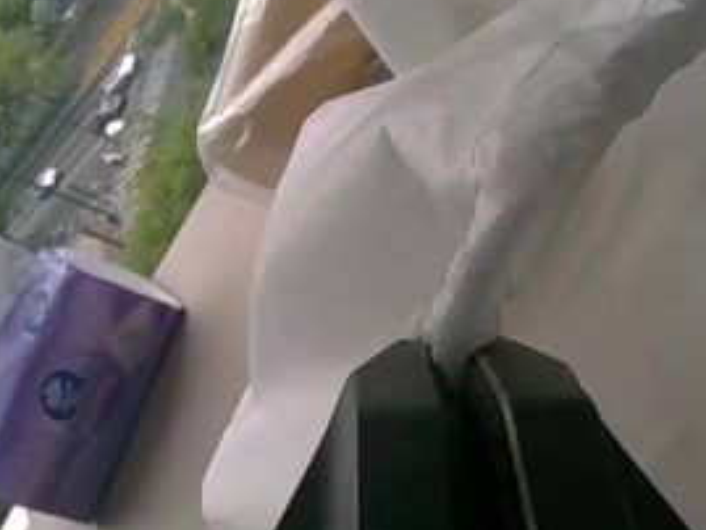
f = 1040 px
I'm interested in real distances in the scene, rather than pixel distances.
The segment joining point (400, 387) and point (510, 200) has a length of 2 cm.
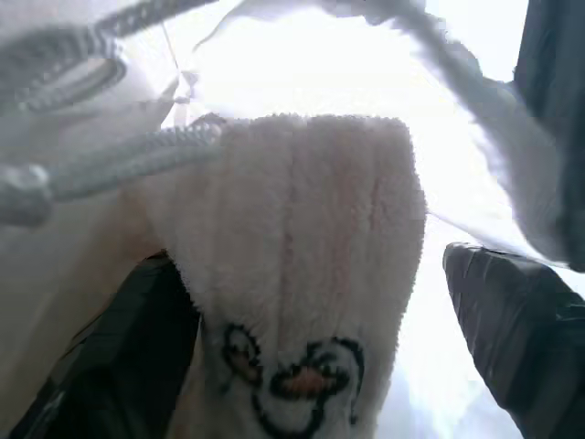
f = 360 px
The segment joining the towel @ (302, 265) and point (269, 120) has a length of 3 cm.
